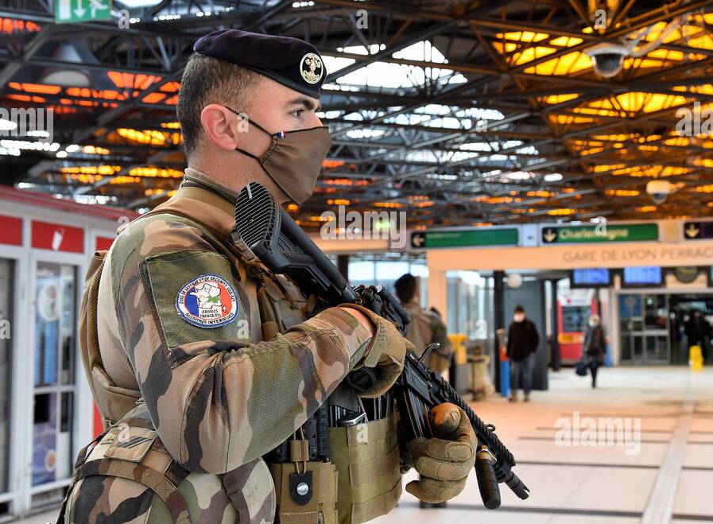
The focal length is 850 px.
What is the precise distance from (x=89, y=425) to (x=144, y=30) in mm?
7460

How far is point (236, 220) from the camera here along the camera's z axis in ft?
4.40

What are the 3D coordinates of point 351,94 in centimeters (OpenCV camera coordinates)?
(-9, -318, 1621)

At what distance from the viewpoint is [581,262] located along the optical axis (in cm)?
1643

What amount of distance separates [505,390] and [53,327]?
14.5m

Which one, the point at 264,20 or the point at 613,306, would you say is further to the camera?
the point at 613,306

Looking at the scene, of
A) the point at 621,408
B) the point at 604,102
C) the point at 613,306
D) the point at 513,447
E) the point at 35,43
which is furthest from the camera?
the point at 613,306

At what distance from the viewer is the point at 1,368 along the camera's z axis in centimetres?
688

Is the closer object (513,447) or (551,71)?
(513,447)

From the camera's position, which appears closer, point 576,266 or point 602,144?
point 576,266

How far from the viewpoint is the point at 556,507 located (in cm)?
734

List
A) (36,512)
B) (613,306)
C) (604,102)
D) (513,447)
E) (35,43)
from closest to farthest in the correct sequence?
(36,512)
(513,447)
(35,43)
(604,102)
(613,306)

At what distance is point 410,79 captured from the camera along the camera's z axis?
17.2 meters

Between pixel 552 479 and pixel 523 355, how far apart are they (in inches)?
347

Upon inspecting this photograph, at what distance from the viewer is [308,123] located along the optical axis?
5.33ft

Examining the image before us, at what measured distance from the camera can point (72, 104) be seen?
17587 mm

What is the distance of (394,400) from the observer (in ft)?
5.73

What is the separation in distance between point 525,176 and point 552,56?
515 inches

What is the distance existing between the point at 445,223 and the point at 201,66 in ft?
120

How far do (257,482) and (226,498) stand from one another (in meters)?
0.06

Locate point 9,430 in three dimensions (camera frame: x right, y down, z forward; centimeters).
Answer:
(-277, 135, 684)

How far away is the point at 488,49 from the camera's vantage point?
14.8 meters

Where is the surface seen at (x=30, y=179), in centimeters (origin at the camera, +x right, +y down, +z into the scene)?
(-982, -249, 2582)
